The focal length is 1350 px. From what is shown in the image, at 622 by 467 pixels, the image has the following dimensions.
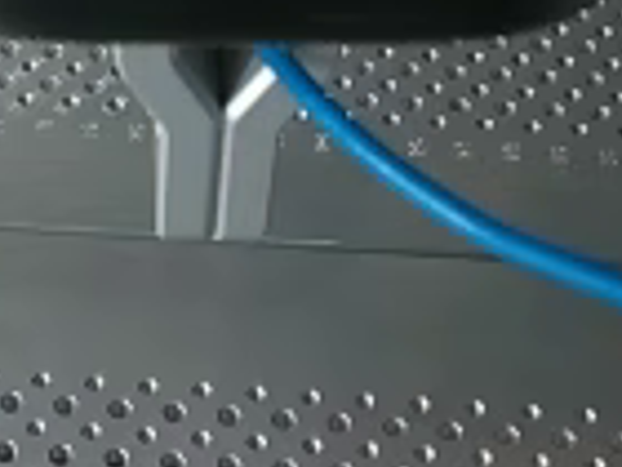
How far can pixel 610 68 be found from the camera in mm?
630

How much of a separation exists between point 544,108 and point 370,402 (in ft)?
0.56

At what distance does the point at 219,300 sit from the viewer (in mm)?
528

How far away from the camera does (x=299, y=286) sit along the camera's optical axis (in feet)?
1.76

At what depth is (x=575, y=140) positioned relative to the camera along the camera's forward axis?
60.1 centimetres

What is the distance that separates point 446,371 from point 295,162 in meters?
0.11

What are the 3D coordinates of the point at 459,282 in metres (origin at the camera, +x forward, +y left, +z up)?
(0.548, -0.058, -0.019)

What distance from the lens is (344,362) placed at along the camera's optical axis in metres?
0.52

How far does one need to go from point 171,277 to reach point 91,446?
0.263 ft

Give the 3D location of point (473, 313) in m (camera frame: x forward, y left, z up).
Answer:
(0.540, -0.062, -0.031)

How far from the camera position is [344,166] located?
57.6 centimetres

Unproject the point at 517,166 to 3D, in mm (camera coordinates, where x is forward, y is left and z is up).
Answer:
(588, -86, 28)

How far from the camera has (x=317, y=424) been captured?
19.75 inches

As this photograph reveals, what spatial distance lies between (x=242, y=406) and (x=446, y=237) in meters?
0.12

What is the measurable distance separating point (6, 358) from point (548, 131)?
25.5 centimetres

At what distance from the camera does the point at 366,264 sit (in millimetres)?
548

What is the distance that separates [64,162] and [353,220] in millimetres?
122

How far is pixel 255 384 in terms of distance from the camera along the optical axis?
507 millimetres
